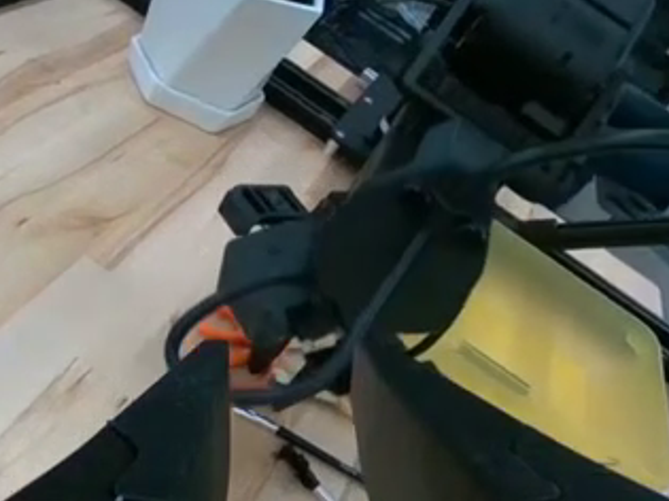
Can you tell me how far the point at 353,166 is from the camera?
0.707 metres

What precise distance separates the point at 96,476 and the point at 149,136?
0.535 m

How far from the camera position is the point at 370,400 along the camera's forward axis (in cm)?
9.7

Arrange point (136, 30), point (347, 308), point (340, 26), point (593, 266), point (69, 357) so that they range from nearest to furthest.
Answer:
point (347, 308)
point (69, 357)
point (136, 30)
point (593, 266)
point (340, 26)

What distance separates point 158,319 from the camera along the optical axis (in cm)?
43.5

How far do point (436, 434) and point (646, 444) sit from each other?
533 mm

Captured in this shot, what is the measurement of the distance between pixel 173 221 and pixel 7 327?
0.164 m

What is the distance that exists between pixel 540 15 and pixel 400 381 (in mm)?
250

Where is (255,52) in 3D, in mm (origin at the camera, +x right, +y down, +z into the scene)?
(-67, -165, 568)

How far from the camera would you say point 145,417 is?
74mm

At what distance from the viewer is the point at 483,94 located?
32.0 centimetres

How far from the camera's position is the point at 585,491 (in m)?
0.064

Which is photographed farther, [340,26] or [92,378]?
[340,26]

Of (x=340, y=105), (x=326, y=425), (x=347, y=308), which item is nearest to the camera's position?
(x=347, y=308)

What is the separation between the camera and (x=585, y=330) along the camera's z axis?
0.676 metres

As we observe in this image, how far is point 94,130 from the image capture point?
0.532 metres

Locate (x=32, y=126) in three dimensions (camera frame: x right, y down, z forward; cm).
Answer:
(-22.9, -9.4, 49.6)

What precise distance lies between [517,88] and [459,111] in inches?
1.06

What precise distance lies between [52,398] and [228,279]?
0.399 feet

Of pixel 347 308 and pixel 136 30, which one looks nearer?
pixel 347 308

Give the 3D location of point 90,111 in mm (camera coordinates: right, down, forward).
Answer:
(-202, -115, 546)

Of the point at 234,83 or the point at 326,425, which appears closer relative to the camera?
the point at 326,425

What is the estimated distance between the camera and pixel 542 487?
6.5 centimetres
